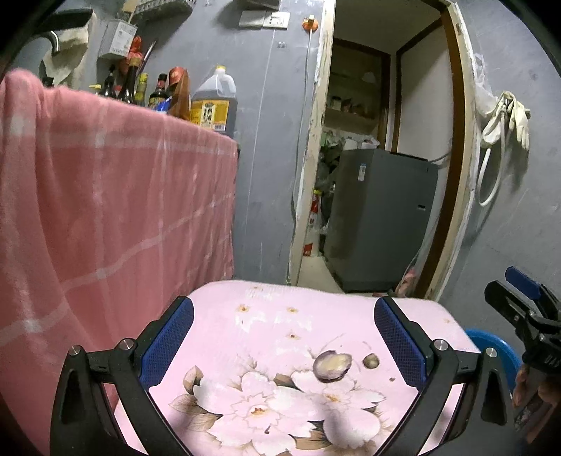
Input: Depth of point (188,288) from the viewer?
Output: Close to 35.7 centimeters.
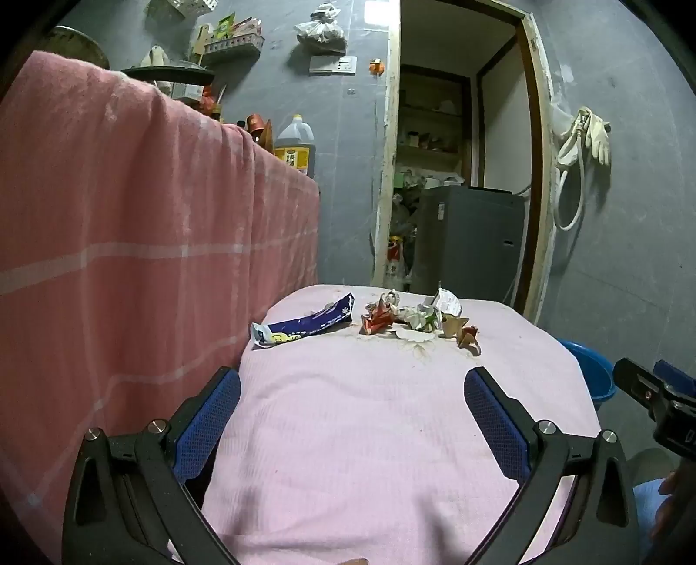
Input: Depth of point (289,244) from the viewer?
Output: Close to 53.3 centimeters.
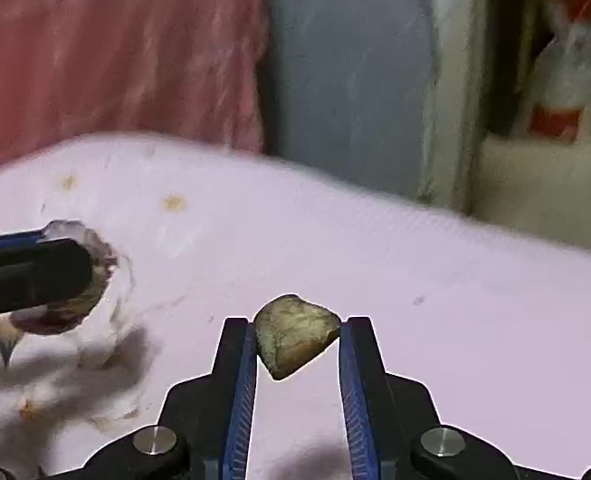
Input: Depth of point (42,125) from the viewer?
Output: Close to 40.7 centimeters.
